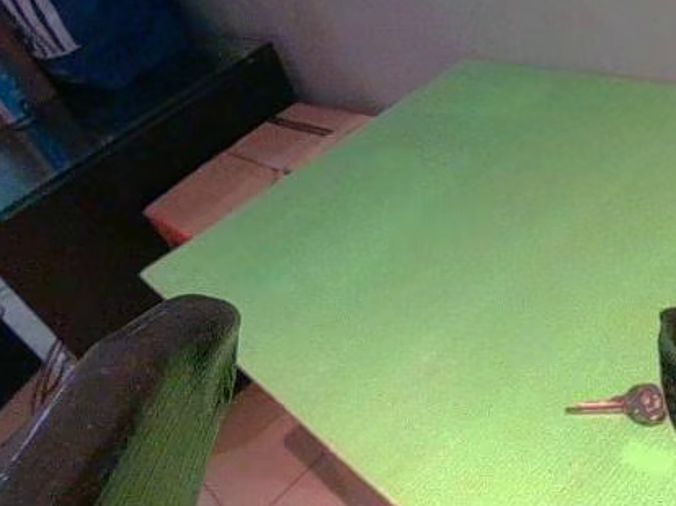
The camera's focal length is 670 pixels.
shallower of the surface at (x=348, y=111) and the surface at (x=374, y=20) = The surface at (x=374, y=20)
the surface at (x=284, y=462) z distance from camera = 107.0cm
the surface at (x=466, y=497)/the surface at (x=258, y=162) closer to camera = The surface at (x=466, y=497)
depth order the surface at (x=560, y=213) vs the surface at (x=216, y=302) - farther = The surface at (x=560, y=213)
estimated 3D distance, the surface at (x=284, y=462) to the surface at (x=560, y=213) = 72.9cm
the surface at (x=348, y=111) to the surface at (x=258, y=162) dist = 15.0cm
